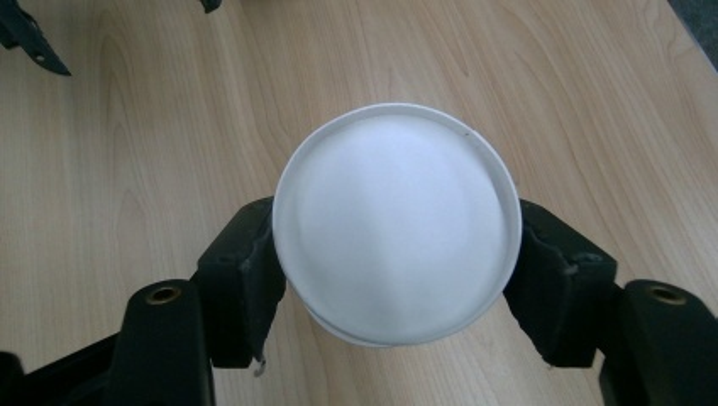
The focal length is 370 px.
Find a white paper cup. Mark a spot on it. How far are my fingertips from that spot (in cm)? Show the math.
Where the fingertips would meet: pixel (387, 224), depth: about 11.2 cm
White paper cup: pixel (397, 213), depth: about 8.1 cm
Ahead = object depth - fingertip depth = 8.1 - 11.2 = -3.1 cm
Right of the fingertips: about 0.0 cm
Down from the fingertips: about -0.4 cm
Distance = sqrt(ahead^2 + right^2 + down^2) = sqrt((-3.1)^2 + 0.0^2 + (-0.4)^2) = 3.1 cm
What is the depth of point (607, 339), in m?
0.07
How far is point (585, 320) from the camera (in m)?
0.07
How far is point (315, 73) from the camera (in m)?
0.30
